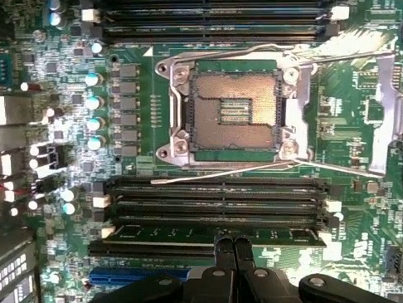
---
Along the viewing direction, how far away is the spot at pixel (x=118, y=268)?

23.5 cm

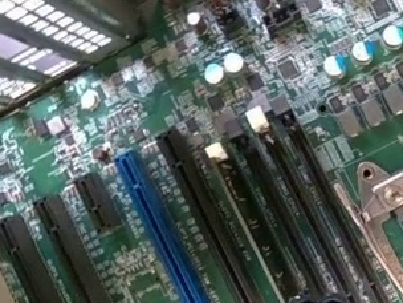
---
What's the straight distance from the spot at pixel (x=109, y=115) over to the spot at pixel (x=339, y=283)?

12.3 cm

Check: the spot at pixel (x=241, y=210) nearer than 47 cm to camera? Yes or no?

Yes

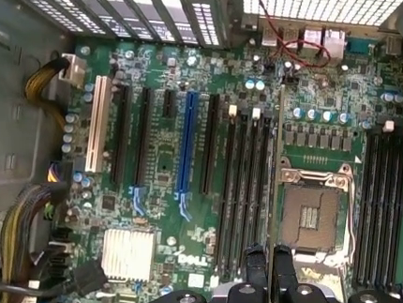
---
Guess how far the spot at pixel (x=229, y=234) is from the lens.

32.8 cm

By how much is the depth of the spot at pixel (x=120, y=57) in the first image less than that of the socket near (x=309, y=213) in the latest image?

10.7 cm

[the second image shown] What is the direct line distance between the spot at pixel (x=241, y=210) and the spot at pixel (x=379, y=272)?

6.2 cm

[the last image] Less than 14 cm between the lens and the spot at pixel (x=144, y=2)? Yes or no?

No

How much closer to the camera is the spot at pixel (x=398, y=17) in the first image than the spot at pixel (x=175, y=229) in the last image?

14.2 cm

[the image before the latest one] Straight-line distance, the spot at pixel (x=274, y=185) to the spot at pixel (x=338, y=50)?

6.2 cm

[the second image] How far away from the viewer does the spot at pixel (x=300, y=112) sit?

21.6 cm

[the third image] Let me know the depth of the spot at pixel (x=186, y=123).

33.1 cm

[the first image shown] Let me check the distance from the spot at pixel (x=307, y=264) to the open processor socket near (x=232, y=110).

11.8 cm

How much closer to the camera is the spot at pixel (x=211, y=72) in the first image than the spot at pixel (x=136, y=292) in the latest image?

13.0 cm

